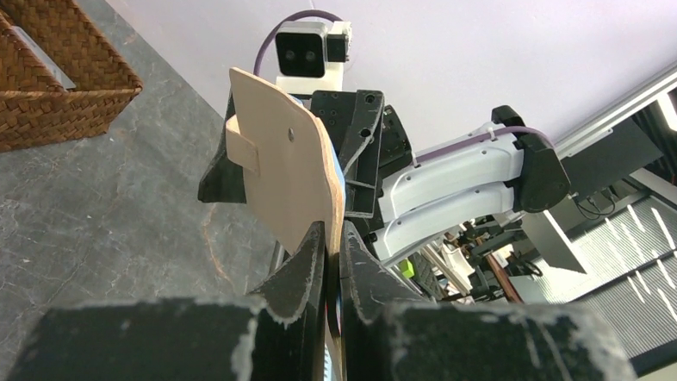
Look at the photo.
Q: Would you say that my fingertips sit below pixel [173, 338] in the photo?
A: no
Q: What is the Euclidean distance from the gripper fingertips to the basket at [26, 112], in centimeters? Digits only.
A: 29.6
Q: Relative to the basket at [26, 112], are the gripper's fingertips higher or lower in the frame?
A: lower
